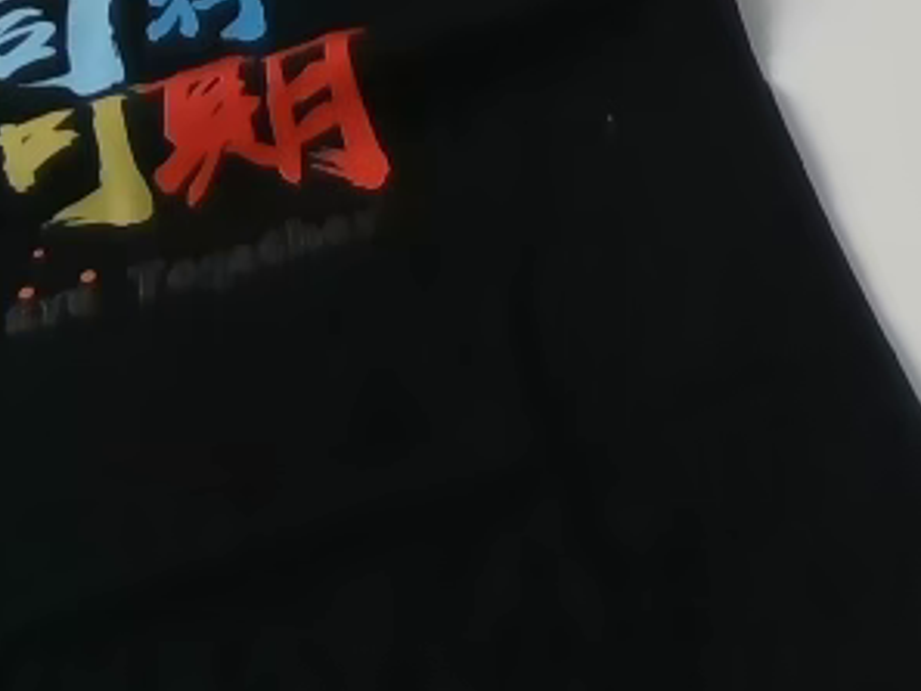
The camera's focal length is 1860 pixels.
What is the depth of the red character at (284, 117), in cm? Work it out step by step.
Actual size ≈ 5.5 cm
Endpoints: (166, 129), (364, 109)
Apparent size = √((364 − 166)² + (129 − 109)²) = 199 px
Depth = focal length × actual size ÷ apparent size = 1860 × 5.5 ÷ 199 = 51.4 cm
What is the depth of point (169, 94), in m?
0.530
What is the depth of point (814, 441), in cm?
43.1
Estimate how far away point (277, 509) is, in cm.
43.2
